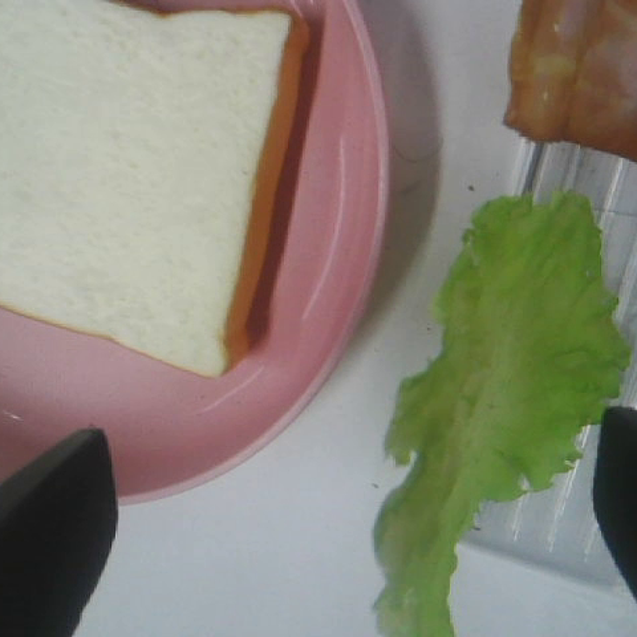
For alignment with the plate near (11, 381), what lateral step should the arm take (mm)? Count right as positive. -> -116
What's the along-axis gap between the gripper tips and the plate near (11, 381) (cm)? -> 11.3
